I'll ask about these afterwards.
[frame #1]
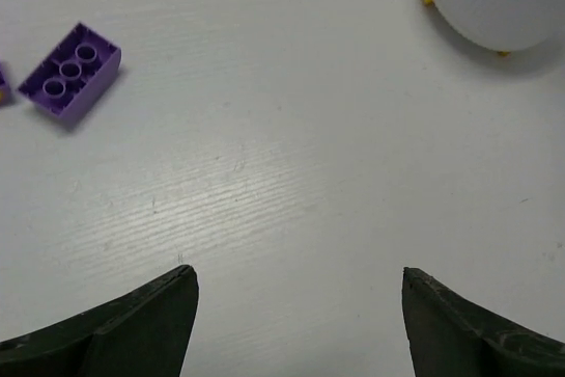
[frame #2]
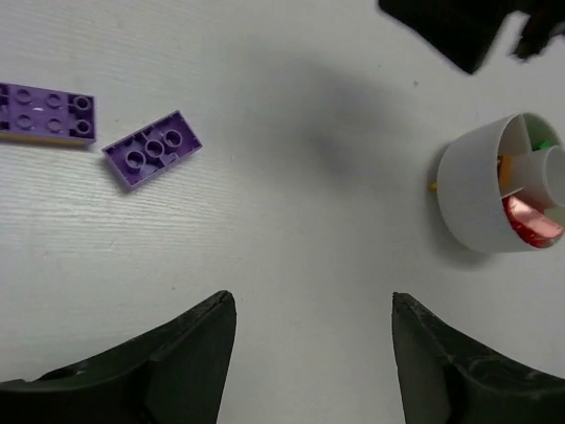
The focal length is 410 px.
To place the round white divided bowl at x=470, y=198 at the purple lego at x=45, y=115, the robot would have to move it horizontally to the left in the image.
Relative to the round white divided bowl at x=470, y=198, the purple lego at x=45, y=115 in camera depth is closer.
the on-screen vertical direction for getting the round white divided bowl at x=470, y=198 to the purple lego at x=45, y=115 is up
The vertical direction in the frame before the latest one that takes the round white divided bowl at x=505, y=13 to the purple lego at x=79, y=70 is down.
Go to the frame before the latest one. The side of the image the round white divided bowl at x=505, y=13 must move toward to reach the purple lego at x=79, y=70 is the left.
